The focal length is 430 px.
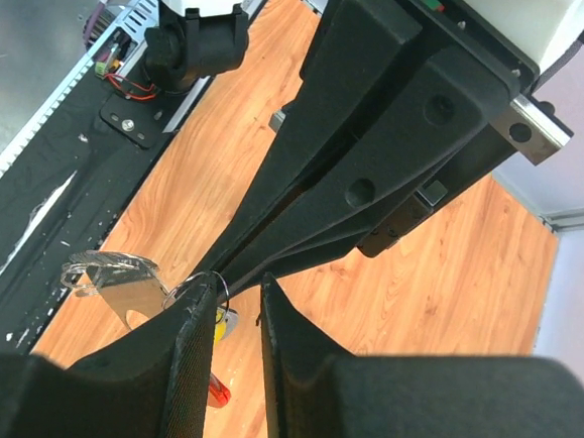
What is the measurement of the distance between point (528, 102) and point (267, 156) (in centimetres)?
7.6

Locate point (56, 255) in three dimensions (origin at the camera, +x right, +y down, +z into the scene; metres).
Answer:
(-0.246, 0.039, 0.432)

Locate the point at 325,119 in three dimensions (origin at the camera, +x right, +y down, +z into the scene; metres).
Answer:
(0.010, -0.030, 0.133)

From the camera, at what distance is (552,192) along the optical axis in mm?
878

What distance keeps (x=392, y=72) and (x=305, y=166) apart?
0.037 meters

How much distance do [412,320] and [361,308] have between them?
9.6cm

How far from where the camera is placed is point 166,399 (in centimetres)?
6.8

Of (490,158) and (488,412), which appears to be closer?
(488,412)

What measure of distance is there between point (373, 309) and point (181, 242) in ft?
0.973

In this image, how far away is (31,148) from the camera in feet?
1.419

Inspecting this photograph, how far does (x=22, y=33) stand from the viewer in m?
0.447

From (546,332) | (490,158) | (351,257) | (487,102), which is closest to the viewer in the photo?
(487,102)

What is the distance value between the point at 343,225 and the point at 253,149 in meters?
0.423

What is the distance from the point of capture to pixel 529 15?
11.3cm

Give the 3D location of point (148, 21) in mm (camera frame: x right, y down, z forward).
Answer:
(-178, -244, 524)

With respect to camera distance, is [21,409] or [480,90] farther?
[480,90]

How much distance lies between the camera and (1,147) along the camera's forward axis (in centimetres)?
41.9

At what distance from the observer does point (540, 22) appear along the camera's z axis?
113 mm

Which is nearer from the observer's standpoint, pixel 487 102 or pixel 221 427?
pixel 487 102

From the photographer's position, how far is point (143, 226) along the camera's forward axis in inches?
19.06

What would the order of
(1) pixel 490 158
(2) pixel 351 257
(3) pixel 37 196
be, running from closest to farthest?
1. (1) pixel 490 158
2. (3) pixel 37 196
3. (2) pixel 351 257

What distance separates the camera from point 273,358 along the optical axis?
78 mm

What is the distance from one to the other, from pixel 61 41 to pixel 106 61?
0.168ft
